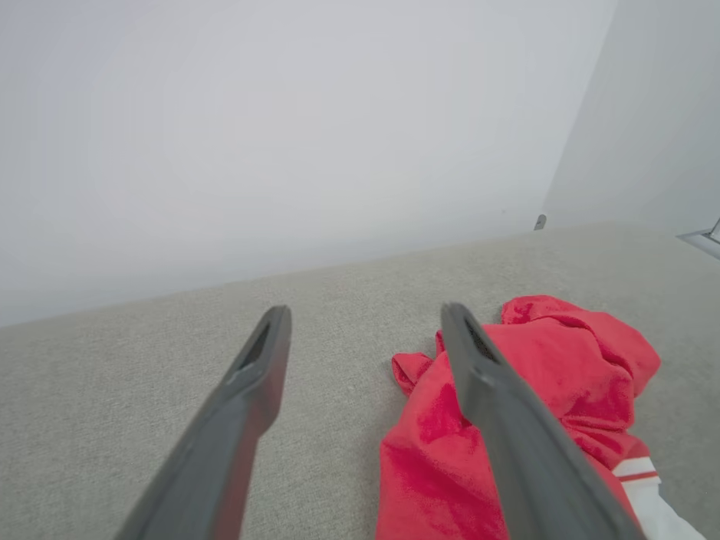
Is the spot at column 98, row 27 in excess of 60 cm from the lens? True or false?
False.
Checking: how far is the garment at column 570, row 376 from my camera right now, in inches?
9.7 in.
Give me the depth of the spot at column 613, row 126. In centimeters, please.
78.9 cm.
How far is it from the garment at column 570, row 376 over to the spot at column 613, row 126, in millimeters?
781 mm.
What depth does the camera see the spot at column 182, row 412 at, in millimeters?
291 mm.
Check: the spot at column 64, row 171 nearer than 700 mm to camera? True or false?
True.
